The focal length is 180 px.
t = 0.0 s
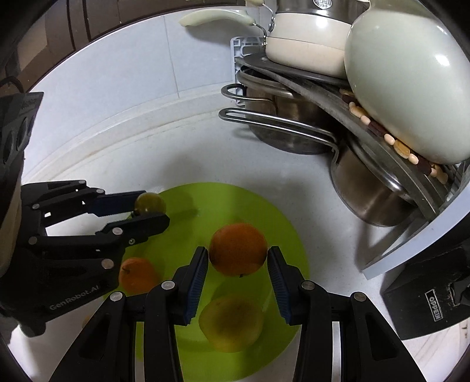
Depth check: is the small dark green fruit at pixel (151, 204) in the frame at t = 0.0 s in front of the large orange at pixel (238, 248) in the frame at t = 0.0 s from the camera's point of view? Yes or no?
No.
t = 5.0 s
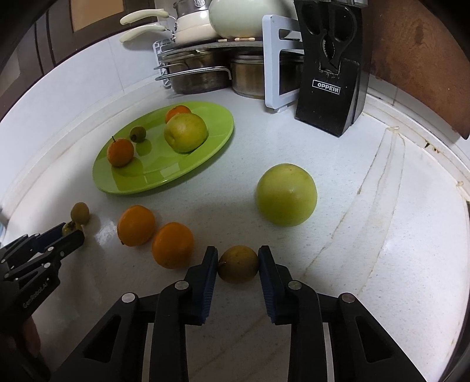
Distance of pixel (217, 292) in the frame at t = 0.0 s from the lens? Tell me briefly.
6.3 inches or so.
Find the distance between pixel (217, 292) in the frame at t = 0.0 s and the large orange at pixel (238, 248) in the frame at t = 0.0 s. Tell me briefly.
Somewhere around 3.4 inches.
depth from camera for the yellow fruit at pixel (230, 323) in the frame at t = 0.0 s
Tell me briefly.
Somewhere near 4.2 inches.
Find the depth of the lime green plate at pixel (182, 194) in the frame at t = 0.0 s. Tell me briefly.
About 8.5 inches.
